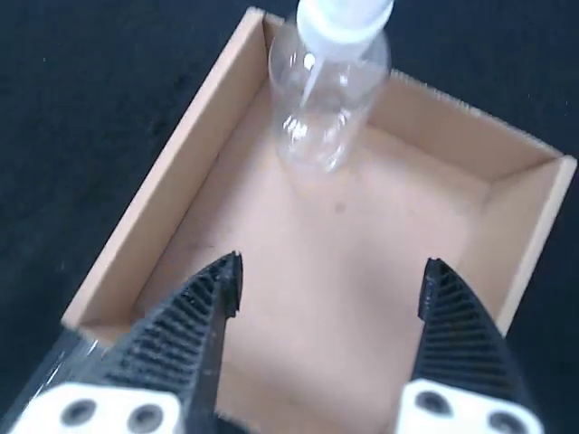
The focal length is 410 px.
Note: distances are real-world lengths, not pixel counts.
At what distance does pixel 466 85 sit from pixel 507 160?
0.07 meters

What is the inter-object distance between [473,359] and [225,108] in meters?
0.16

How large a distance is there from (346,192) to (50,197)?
6.46 inches

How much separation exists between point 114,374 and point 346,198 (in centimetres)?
16.3

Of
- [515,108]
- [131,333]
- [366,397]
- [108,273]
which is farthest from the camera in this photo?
[515,108]

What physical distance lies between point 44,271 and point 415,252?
201 millimetres

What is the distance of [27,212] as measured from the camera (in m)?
0.23

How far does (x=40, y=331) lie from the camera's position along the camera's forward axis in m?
0.22

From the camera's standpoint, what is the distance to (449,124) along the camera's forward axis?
0.648 ft

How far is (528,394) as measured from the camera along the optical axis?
0.08 m

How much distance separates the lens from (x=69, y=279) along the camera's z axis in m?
0.22

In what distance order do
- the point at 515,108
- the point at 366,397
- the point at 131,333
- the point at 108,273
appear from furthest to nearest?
the point at 515,108
the point at 366,397
the point at 108,273
the point at 131,333

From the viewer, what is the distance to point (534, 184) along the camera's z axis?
192mm

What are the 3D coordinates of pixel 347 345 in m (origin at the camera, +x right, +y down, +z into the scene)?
(0.033, 0.070, 0.215)

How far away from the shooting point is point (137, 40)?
0.24 metres

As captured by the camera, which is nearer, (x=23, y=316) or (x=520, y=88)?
(x=23, y=316)

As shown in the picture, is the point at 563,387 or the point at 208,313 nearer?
the point at 208,313

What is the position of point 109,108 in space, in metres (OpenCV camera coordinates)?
(-0.101, -0.060, 0.236)

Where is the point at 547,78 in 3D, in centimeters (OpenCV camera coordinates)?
(16.5, -8.4, 25.7)

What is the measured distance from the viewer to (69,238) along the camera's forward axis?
0.23 m

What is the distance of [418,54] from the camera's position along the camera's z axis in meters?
0.26

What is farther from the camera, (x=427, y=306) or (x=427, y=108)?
(x=427, y=108)

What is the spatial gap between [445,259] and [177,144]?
0.15m
